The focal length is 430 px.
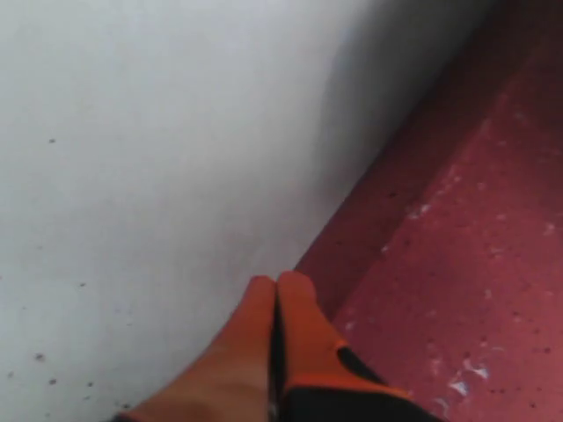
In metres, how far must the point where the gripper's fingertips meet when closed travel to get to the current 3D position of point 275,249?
0.047

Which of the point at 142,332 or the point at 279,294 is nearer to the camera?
the point at 279,294

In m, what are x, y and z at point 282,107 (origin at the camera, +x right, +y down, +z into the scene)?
(0.001, -0.032, 0.164)

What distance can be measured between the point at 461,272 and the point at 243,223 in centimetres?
7.7

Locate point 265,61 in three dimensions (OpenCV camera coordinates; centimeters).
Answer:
(-0.6, -4.9, 16.2)

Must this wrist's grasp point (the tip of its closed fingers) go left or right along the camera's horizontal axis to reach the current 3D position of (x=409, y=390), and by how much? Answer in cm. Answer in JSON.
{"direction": "right", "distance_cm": 3.7}

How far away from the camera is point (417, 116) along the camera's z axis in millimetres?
167

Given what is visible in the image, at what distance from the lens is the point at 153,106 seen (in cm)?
15.4

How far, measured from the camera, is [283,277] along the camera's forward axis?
11.3 centimetres

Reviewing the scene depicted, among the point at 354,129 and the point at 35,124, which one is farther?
the point at 354,129

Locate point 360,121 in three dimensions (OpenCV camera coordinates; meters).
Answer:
(0.031, -0.028, 0.171)

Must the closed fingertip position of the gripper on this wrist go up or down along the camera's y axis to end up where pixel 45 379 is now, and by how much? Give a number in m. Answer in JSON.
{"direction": "down", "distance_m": 0.032}

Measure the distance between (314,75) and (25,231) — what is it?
0.116 metres

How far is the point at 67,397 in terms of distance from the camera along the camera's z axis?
0.152m

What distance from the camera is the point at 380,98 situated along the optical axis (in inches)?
6.80

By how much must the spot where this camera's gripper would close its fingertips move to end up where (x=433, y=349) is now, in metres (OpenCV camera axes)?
(0.044, 0.013, 0.003)

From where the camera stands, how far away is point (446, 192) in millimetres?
121

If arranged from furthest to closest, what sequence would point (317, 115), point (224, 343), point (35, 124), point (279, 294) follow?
point (317, 115), point (35, 124), point (279, 294), point (224, 343)

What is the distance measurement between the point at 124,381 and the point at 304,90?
4.92 inches

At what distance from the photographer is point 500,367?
128 mm

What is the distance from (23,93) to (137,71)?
3.7 centimetres

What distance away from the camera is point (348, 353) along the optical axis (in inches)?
3.14

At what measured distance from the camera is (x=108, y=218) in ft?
0.500

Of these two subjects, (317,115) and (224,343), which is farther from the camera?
(317,115)

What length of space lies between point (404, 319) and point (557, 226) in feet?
0.176

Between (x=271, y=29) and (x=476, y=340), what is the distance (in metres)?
0.125

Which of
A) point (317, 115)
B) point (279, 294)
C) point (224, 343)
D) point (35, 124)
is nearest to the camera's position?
point (224, 343)
